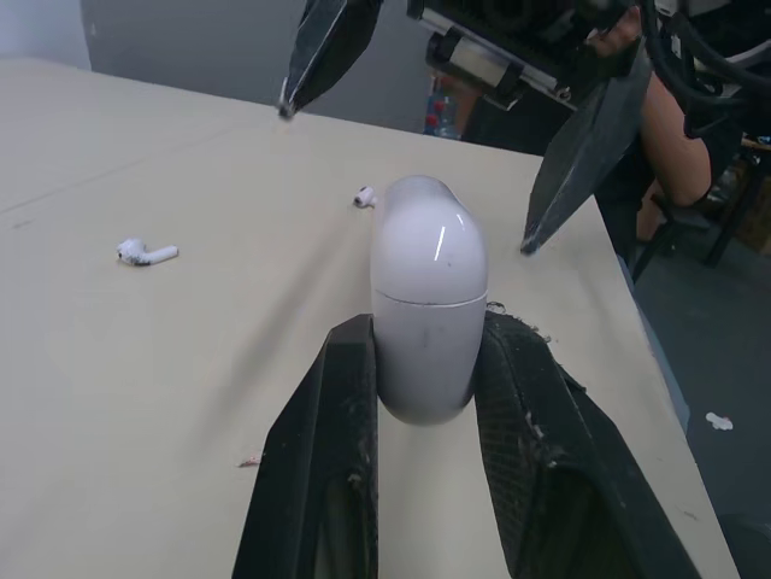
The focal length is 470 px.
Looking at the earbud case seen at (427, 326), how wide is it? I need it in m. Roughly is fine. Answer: 0.02
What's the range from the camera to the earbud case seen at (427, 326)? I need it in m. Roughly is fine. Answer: 0.08
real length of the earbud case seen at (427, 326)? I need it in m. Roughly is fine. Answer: 0.05
